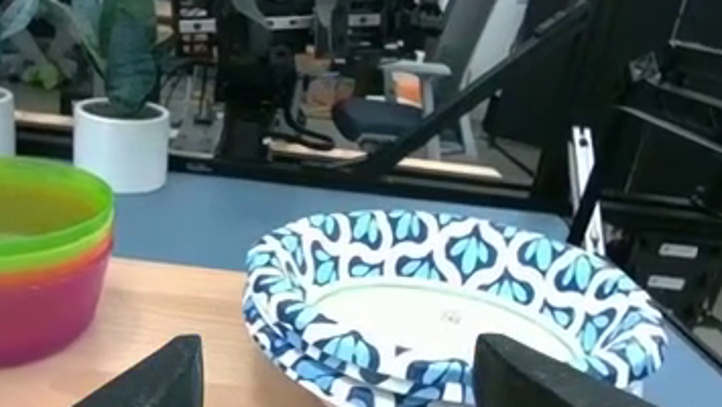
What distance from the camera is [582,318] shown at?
0.339 m

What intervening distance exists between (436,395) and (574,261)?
0.154 meters

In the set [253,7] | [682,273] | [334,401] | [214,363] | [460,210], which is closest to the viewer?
[334,401]

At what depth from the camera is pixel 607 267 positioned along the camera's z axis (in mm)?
343

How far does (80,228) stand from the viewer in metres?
0.280

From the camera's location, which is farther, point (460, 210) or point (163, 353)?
point (460, 210)

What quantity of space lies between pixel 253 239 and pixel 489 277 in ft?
0.866

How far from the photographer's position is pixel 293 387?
1.028 feet

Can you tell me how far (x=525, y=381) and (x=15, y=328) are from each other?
255mm

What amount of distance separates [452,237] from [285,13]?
0.296 meters

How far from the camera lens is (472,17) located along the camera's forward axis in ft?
8.807

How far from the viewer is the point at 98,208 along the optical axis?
32.2cm

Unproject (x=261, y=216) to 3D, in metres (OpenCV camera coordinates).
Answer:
(-0.099, 0.013, 0.641)

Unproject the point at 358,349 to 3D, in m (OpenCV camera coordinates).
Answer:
(-0.001, 0.055, 0.247)

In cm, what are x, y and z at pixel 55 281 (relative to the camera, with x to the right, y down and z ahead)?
(-13.5, 3.4, 27.5)

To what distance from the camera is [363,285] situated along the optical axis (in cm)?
37.4

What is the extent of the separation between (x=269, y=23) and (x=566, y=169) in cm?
40.9

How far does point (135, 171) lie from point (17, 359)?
38.1 cm

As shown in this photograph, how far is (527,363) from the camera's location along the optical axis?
0.094 m

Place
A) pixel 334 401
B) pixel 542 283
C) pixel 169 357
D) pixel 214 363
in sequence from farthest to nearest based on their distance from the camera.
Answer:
pixel 542 283, pixel 214 363, pixel 334 401, pixel 169 357

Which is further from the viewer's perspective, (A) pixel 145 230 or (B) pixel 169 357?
(A) pixel 145 230

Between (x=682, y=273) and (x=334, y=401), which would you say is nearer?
(x=334, y=401)

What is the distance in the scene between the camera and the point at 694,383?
0.489 metres
